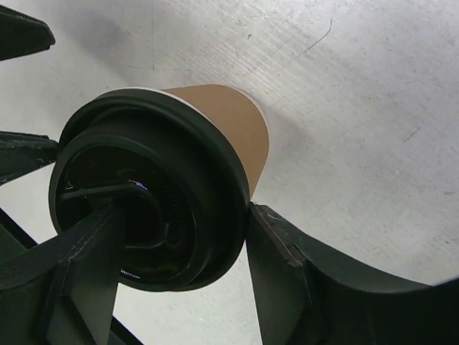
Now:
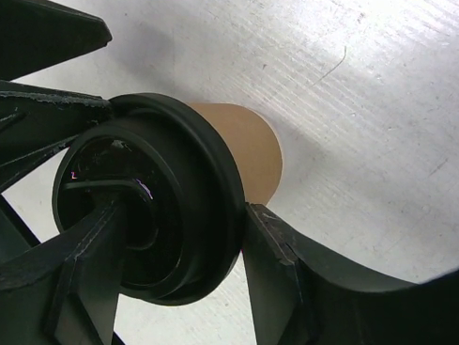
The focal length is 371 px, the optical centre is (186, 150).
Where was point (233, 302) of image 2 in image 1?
hidden
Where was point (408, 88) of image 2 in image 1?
[389, 62]
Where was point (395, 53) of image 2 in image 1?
[379, 27]
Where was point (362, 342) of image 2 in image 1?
on the gripper
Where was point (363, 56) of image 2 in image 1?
[348, 29]
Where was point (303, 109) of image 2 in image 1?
[288, 80]
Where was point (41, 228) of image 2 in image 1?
[9, 201]
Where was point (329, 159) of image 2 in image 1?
[311, 128]
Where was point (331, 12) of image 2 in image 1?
out of view
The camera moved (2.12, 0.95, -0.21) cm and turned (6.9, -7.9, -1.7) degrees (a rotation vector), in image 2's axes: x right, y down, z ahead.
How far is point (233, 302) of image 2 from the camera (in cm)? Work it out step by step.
Same point in image 1: hidden, so can't triangulate
Depth ≈ 25.2 cm
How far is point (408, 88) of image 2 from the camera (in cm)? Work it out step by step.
Same point in image 1: (389, 62)
Lens distortion: small
Without the rotation = (389, 62) rotated by (-6.9, 7.9, 1.7) degrees = (458, 110)
Disparity in x = 458 - 408 = 50 px
Pixels from centre = 458 - 186 = 272 px
Depth = (focal length · move right - pixels from centre · move ahead) / disparity = (371 · 2.12 - 272 · (-0.21)) / 50 = (786.52 - (-57.12)) / 50 = 843.64 / 50 = 16.9 cm
